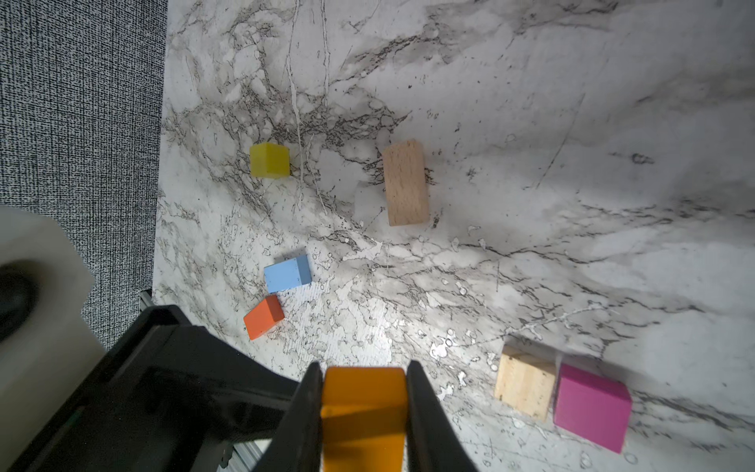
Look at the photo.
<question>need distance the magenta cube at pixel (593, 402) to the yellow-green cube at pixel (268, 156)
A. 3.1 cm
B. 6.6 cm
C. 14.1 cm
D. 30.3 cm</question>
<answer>D</answer>
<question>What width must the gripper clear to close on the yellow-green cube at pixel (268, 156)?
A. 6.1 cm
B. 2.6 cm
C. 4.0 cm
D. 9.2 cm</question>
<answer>C</answer>
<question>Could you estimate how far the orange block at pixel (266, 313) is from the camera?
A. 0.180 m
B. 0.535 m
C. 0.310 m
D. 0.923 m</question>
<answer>C</answer>
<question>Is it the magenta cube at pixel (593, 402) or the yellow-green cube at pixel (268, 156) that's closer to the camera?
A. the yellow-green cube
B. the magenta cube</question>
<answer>B</answer>
